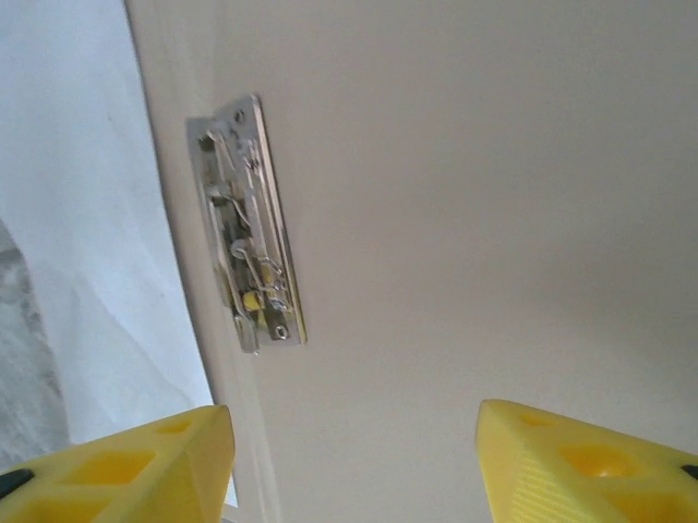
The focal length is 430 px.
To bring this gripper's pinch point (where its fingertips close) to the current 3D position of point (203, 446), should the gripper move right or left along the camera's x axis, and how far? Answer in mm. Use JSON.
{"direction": "left", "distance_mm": 28}

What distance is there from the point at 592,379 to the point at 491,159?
0.067 meters

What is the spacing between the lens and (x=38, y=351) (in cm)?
36.7

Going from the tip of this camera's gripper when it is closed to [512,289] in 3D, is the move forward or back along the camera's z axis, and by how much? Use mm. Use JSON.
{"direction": "forward", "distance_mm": 30}

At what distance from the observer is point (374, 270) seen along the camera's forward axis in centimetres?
14.9

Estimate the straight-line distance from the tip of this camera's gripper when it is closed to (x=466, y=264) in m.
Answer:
0.061

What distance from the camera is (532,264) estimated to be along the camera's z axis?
0.389ft

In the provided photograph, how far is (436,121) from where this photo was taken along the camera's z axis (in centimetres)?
12.7

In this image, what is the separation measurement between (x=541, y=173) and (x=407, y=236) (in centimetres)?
4.5

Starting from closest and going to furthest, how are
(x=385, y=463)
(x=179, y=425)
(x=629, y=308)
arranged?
(x=179, y=425) → (x=629, y=308) → (x=385, y=463)

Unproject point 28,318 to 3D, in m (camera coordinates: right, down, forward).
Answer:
(-0.280, 0.049, 0.367)

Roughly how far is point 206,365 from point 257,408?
3.9 centimetres

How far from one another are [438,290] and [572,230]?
0.043 meters

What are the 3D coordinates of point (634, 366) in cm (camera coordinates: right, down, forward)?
(7.3, 2.7, 10.9)

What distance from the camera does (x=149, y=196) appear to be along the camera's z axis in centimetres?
22.1

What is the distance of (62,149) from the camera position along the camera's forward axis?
270mm

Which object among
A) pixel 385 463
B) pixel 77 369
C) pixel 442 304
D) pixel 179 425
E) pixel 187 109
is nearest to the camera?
pixel 179 425

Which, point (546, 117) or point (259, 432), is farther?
point (259, 432)

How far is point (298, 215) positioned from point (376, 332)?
54 mm

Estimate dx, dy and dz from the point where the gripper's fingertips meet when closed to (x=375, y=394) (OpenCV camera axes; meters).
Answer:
(0.008, 0.014, 0.066)

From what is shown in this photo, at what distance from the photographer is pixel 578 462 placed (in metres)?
0.071

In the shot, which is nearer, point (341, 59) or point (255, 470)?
point (341, 59)

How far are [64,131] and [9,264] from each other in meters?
0.180

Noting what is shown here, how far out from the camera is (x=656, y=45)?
94 mm

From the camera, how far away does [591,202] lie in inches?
4.22

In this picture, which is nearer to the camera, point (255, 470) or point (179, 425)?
point (179, 425)

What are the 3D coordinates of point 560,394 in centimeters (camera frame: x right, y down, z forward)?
(6.0, 3.8, 12.1)
